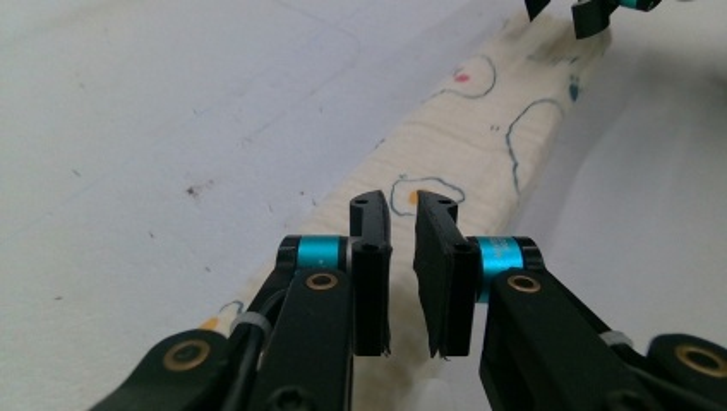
Could you check which is nearer to the camera, the cloth at (480,129) or point (103,348)?
Point (103,348)
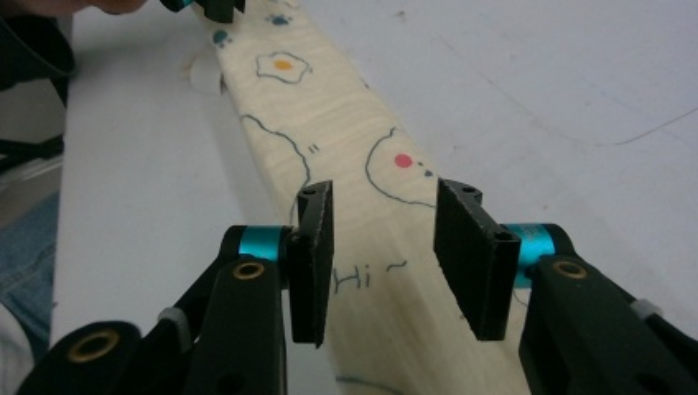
Could you check which is nearer to the camera, point (664,148) or point (460,69)?
Point (664,148)
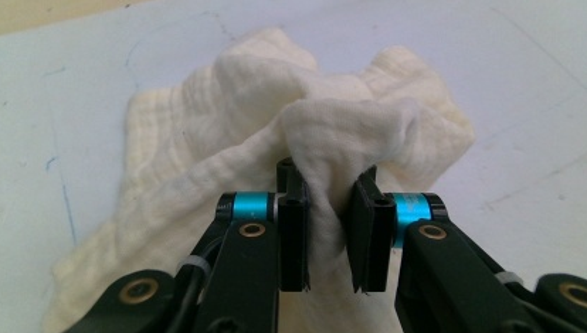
Could you check which is nearer to the camera, the cloth at (305,118) or point (387,186)?
The cloth at (305,118)
